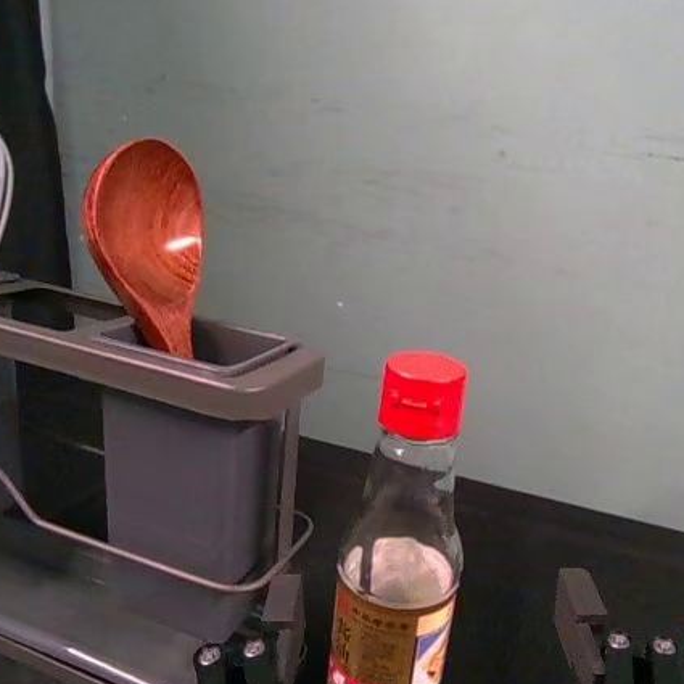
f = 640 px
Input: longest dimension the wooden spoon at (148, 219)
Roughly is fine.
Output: about 0.07 metres
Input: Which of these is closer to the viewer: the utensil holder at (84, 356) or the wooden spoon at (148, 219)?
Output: the utensil holder
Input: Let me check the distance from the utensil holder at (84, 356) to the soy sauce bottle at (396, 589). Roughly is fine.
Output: about 0.14 metres
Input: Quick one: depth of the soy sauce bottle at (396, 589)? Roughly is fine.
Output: about 0.23 metres
